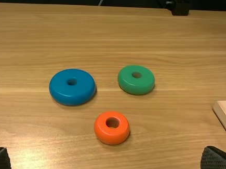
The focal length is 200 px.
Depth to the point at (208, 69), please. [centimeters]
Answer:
About 38.6 cm
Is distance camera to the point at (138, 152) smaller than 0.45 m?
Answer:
Yep
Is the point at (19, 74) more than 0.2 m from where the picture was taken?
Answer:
Yep
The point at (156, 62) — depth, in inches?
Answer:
About 15.2 in
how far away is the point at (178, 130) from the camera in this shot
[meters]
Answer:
About 0.270 m
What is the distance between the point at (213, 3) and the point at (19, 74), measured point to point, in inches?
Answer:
About 27.1 in
